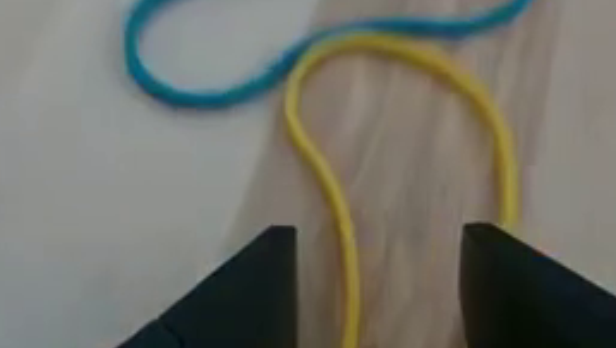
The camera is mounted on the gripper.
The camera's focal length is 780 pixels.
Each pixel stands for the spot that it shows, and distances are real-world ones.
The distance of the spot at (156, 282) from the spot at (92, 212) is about 1.6 centimeters.
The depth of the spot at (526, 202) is 13.9 centimeters.
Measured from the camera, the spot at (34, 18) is 13.9 centimeters away.
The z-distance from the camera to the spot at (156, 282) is 12.4 centimeters.
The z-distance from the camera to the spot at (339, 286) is 12.8 centimeters.
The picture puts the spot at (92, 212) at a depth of 12.7 centimeters.
